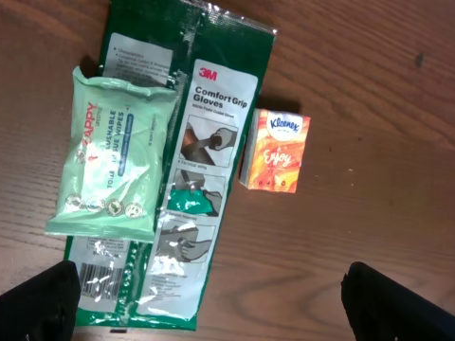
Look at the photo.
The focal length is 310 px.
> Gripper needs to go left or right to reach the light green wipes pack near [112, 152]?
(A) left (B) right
(A)
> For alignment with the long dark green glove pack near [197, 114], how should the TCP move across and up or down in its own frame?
Left 10 mm / up 1 mm.
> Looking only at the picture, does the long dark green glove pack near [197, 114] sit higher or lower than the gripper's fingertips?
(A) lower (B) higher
(B)
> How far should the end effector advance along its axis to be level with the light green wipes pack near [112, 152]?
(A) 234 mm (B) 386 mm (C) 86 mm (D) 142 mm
(D)
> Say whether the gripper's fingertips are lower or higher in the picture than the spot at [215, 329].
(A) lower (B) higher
(B)
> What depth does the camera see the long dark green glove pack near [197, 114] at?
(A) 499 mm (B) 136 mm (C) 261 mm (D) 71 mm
(C)
